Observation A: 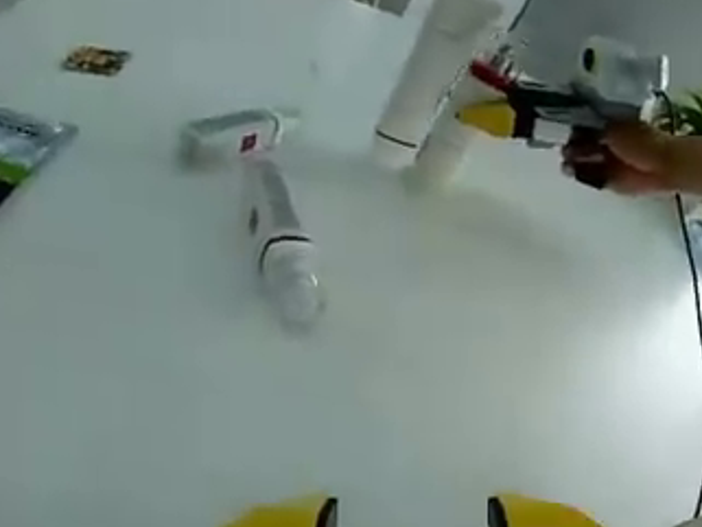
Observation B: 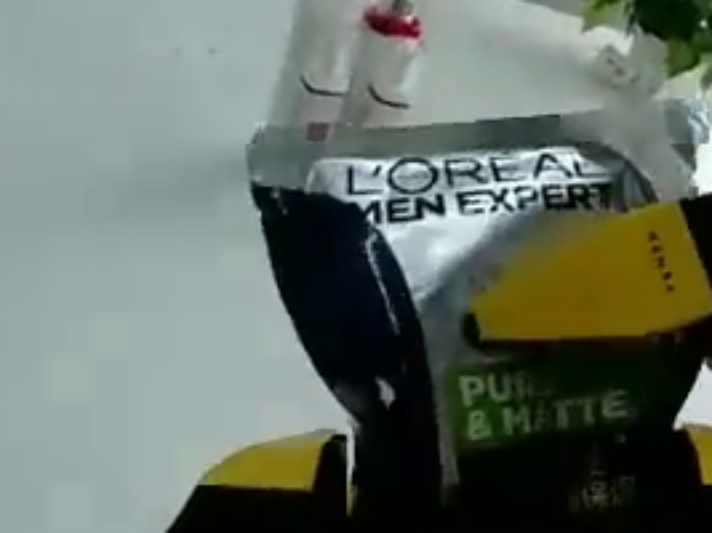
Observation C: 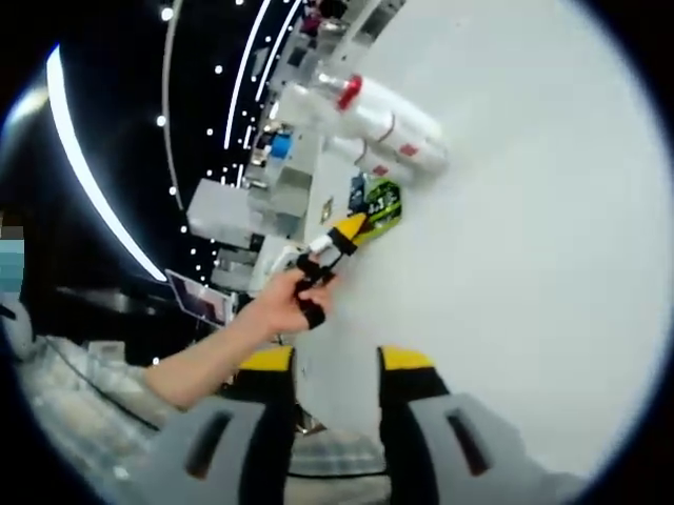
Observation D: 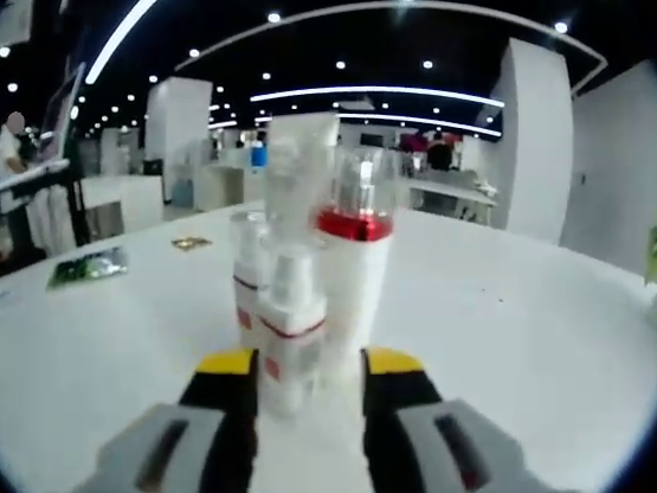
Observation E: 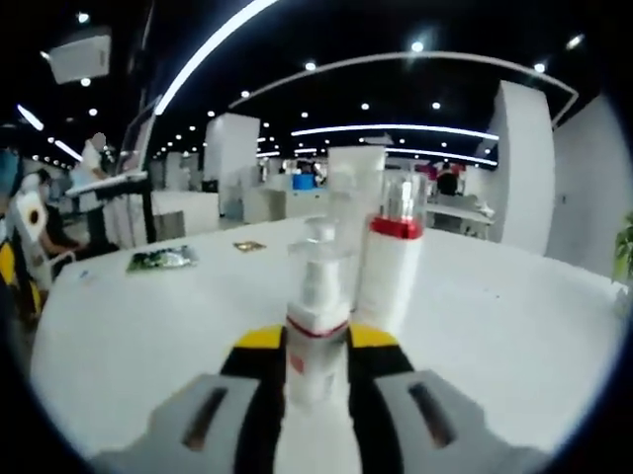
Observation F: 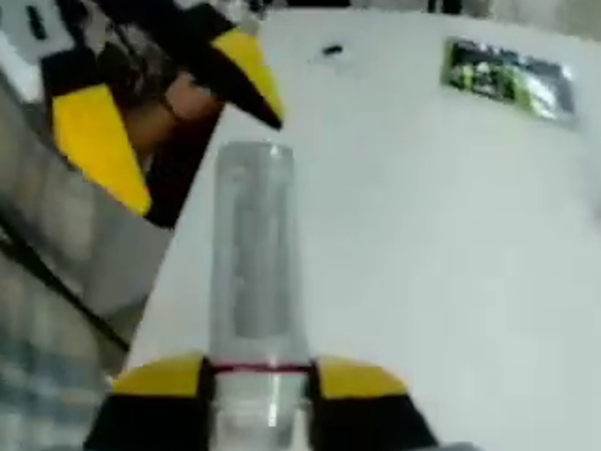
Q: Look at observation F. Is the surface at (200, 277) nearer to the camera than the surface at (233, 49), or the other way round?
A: The surface at (233, 49).
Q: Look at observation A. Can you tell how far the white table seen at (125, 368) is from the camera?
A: 0.200 m.
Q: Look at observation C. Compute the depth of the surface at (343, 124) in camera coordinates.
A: 0.201 m.
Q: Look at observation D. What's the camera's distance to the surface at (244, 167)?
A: 2.835 m.
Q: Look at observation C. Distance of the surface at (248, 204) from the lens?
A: 4.152 m.
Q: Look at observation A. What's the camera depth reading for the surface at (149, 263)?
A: 0.249 m.
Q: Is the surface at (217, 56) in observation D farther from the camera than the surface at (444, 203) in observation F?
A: Yep.
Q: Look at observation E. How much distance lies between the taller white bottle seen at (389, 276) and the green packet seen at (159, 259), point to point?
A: 0.410 m.
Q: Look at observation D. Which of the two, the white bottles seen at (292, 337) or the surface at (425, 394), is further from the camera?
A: The white bottles seen at (292, 337).
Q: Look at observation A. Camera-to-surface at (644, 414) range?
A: 0.320 m.
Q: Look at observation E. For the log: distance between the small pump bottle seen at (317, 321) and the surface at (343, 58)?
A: 3.178 m.
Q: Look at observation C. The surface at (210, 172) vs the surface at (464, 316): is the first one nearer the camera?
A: Nope.
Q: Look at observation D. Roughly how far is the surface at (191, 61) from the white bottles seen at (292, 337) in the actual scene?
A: 4.594 m.
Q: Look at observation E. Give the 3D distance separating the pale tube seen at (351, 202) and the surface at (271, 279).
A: 0.199 m.
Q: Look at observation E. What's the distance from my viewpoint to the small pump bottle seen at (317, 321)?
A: 0.090 m.
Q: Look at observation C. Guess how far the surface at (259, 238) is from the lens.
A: 4.544 m.
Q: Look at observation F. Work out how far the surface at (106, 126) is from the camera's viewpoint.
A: 0.120 m.
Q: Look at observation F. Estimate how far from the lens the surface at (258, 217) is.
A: 0.126 m.
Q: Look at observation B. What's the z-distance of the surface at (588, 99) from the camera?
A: 0.821 m.
